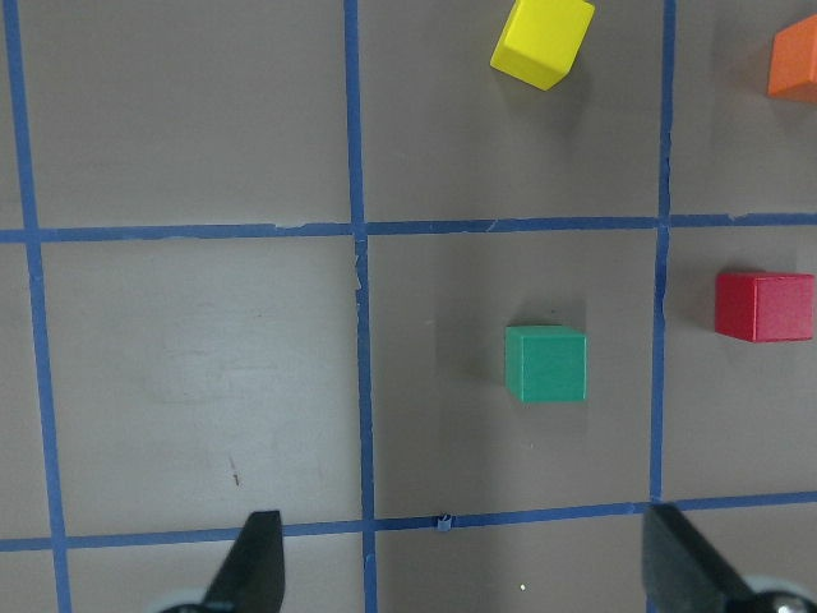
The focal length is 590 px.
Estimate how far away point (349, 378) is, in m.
0.47
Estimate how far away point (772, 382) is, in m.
0.50
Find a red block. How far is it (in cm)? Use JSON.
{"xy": [761, 307], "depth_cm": 43.6}
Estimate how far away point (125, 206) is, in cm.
43.9
